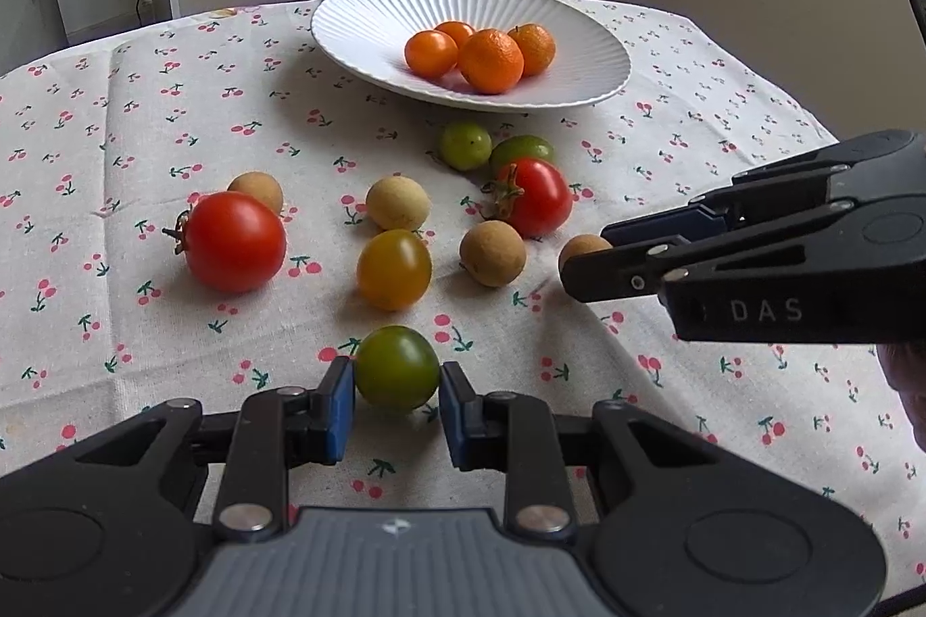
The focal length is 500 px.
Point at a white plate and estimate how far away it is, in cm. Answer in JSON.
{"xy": [363, 26], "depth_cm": 32.0}
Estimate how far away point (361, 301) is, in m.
0.198
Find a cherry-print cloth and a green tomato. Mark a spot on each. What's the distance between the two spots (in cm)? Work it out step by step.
Cherry-print cloth: pixel (37, 310), depth ≈ 18.0 cm
Green tomato: pixel (397, 371), depth ≈ 14.4 cm
Difference across the image ≈ 15.8 cm
Depth difference = 18.0 − 14.4 = 3.6 cm
Straight-line distance = √(difference across the image² + depth difference²) = √(15.8² + 3.6²) = 16.2 cm
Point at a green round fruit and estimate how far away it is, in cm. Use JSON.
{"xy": [514, 148], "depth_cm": 24.6}
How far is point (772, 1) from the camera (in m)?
0.756
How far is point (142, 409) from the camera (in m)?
0.158
